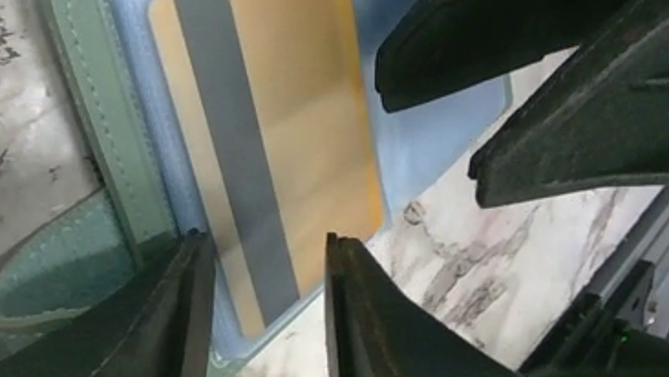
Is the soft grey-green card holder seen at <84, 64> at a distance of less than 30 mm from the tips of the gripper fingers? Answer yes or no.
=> No.
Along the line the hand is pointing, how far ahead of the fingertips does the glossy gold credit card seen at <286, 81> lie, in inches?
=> Roughly 1.3 in.
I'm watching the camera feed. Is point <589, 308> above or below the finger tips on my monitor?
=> Below.
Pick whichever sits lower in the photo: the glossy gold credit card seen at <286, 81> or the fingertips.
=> The fingertips.
